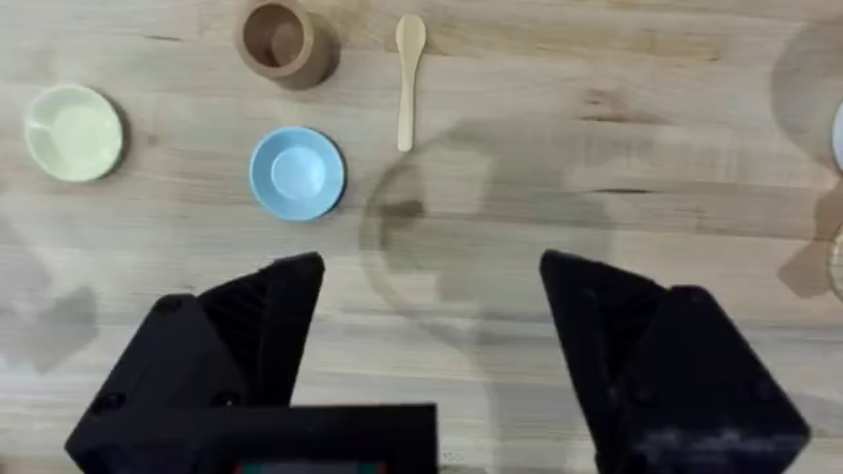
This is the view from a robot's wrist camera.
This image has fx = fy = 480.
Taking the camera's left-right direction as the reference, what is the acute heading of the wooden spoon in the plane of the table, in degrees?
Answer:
90°
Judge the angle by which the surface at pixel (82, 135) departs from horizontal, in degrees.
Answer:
2°
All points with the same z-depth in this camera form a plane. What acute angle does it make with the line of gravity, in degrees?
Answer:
82°
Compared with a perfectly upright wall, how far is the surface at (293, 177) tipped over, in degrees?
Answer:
89°
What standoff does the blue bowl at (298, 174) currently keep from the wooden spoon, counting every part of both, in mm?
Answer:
47 millimeters
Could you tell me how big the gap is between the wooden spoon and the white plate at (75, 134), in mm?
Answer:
227 millimeters
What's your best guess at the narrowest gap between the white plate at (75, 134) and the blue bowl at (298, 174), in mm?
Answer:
106 millimeters
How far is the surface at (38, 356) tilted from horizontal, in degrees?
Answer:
0°
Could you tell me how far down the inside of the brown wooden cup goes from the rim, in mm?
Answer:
49 millimeters
